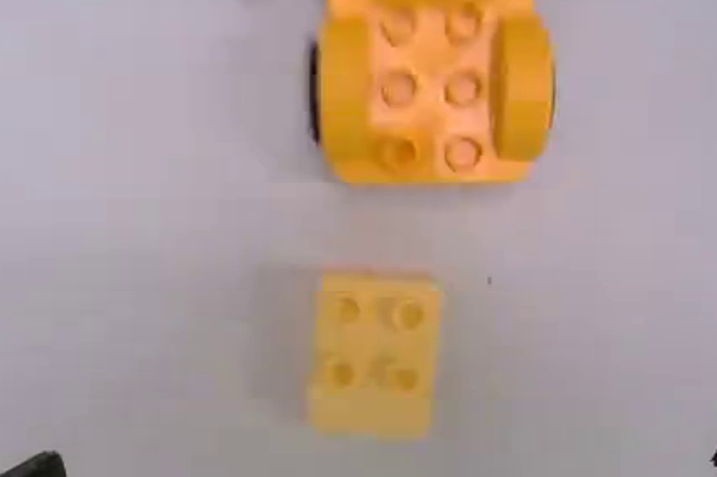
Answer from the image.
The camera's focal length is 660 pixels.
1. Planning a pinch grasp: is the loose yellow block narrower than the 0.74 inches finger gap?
No.
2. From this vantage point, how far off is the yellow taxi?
6.6 inches.
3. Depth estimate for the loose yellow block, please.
7.0 inches.
